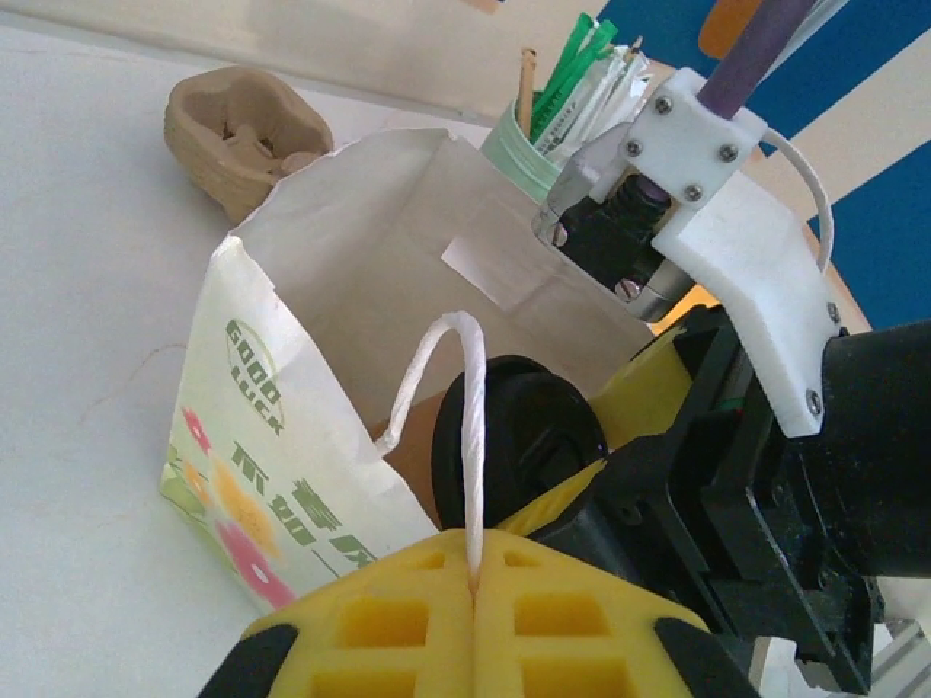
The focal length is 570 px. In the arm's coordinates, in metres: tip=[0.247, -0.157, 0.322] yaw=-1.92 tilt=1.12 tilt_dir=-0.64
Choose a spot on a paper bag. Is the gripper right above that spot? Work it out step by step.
Paper bag: pixel (399, 231)
Spot straight below the gripper: (199, 682)
Offset right in the image ≈ 0.020 m
Offset up in the image ≈ 0.179 m
Image right, in the arm's axes = (cos(yaw), sin(yaw)) = (cos(-1.92), sin(-1.92)) = (-0.342, -0.940)
Image up, in the arm's axes = (-sin(yaw), cos(yaw)) = (0.940, -0.342)
Move = offset right · image right + offset up · image up = 0.020 · (-0.342, -0.940) + 0.179 · (0.940, -0.342) = (0.161, -0.080) m
New position = tip + move = (0.247, -0.157) + (0.161, -0.080) = (0.408, -0.237) m
Distance to move = √(0.161² + (-0.080)²) = 0.180 m
Lined up (within 0.02 m)? 0.180 ≥ 0.02, so no
